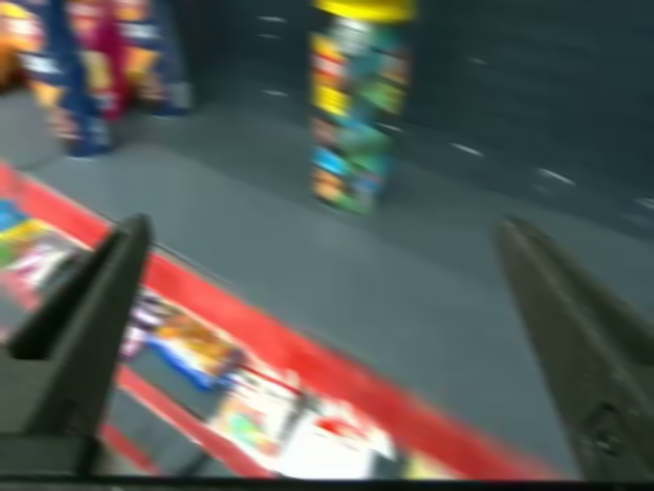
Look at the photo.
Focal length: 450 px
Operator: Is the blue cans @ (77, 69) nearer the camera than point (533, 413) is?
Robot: no
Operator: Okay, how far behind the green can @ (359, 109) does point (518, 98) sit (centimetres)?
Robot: 8.3 centimetres
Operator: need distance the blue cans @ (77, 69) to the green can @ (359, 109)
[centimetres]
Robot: 32.3 centimetres
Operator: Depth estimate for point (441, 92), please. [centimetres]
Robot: 51.4 centimetres
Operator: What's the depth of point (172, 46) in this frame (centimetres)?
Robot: 57.4 centimetres
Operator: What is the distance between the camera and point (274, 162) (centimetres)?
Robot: 56.3 centimetres
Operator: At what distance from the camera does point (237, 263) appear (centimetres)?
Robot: 42.5 centimetres
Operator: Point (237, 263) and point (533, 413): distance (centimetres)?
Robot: 26.7 centimetres
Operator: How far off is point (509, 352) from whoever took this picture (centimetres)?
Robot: 36.7 centimetres
